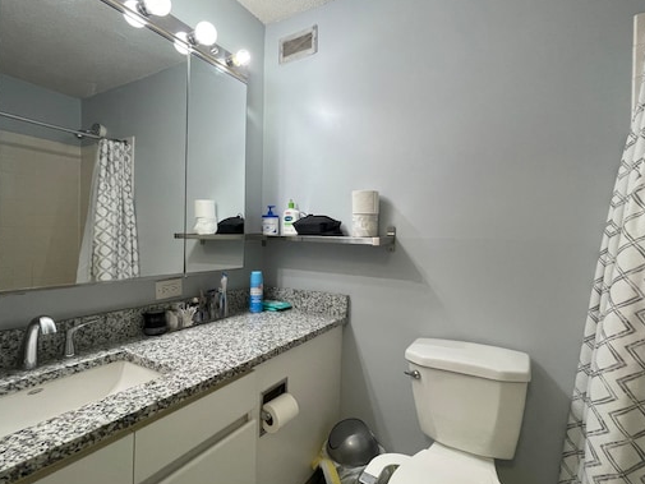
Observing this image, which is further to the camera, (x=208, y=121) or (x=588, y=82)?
(x=208, y=121)

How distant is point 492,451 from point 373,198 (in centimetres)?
106

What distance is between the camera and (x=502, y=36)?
118 centimetres

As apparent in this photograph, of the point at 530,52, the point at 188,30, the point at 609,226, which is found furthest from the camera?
the point at 188,30

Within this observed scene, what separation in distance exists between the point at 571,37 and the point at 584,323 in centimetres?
105

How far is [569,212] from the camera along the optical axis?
3.58 feet

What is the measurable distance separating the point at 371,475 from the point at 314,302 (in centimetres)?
77

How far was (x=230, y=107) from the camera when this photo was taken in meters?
1.60

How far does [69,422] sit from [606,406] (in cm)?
136

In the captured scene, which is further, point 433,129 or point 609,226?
point 433,129

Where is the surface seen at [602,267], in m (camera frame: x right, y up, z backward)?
(0.94, -0.08, -0.98)

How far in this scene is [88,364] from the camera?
1013 mm

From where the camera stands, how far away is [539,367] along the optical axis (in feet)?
3.75

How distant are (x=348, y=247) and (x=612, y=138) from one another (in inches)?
43.3

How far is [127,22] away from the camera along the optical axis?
3.87ft

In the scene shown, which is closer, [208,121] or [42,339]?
[42,339]

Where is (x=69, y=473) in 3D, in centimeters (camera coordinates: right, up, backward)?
(-50, -46, -63)

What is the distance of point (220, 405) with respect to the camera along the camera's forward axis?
3.06 ft

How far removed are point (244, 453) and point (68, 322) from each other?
2.42 feet

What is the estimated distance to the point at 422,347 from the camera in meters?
1.22

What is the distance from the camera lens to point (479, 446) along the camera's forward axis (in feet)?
3.62

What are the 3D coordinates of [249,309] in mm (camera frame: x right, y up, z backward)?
(-390, -364, -1668)

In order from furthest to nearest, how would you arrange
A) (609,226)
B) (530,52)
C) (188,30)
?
1. (188,30)
2. (530,52)
3. (609,226)
